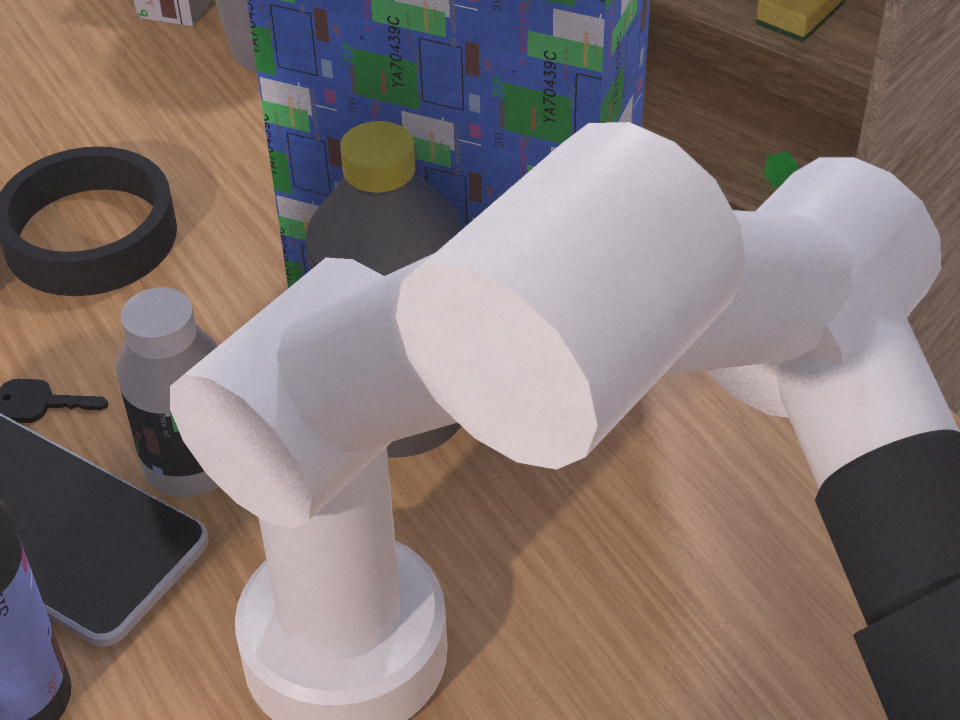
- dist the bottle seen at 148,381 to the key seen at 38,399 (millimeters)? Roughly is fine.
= 114
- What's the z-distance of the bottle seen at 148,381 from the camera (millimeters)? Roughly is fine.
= 690
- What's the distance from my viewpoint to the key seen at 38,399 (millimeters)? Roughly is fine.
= 779
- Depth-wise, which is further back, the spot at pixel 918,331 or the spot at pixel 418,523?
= spot at pixel 918,331
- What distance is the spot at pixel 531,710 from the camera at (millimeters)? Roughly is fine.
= 661
